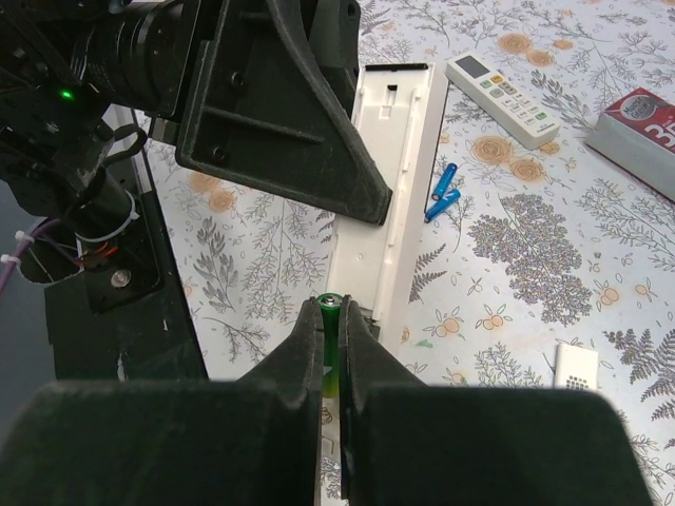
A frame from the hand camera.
Relative to the camera, is point 194,69 nearer than point 85,168? True or false?
Answer:
true
What distance is point 345,249 from the camera at? Report lengths in mm.
Answer:
154mm.
hey which is further back, point 71,96 or point 587,26
Answer:
Point 587,26 is the more distant one.
Camera distance of point 141,240? Report lengths in mm.
Answer:
Roughly 409mm from the viewpoint.
What's the depth of point 44,81 in this frame? Report lengths in mm.
Answer:
Point 44,81 sits about 227mm away.
Could you tell me how far apart point 71,96 and point 194,69 really are? Report lengths in mm.
Answer:
roughly 127mm
I need the actual distance from point 85,168 to point 345,249, not the on-screen one. Report lengths in mm.
Answer:
I get 274mm.
